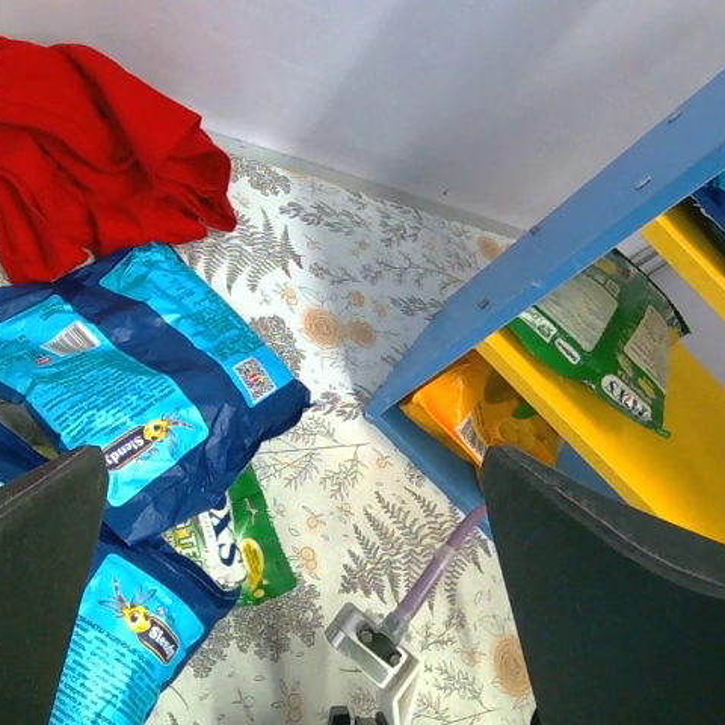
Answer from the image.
> Would turning the camera left swing it away from or toward the red cloth seen at 97,162?
toward
> If you ran np.flipud on the photo, which side would the red cloth seen at 97,162 appear on, left or right?
left
